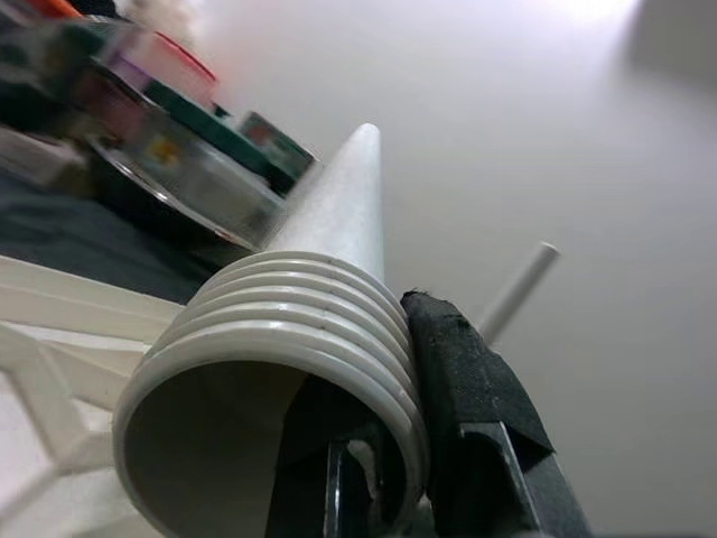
Let me know whether the point at (455, 363) is farther from the camera than 200 mm. (yes/no)
no
Find the real distance, not the image one, between the point at (248, 300) and the ribbed collar at (294, 324). Answer in millimeters.
10 mm
What's the range from the camera to the ribbed collar at (294, 324), in millimeters?
65 mm
What distance is the point at (136, 493) from the camera at, in millimeters?
69 mm
How far does the point at (248, 300) lie from the point of view of this shot, in millimeters?
70 mm
Estimate depth: the point at (344, 367). Answer in millimeters.
61 mm
